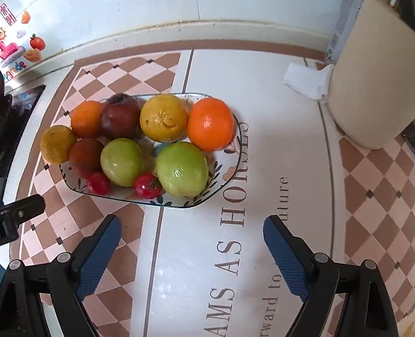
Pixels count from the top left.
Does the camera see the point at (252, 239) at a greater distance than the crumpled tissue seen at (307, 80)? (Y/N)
N
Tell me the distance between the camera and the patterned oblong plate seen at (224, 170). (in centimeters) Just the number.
22.6
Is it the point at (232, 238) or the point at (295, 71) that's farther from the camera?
point at (295, 71)
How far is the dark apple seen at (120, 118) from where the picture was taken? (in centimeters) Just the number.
21.7
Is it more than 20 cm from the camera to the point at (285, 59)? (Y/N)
Y
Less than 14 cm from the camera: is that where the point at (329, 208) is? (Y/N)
N
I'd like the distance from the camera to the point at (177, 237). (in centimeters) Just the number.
22.4
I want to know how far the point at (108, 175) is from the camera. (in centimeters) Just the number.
20.9
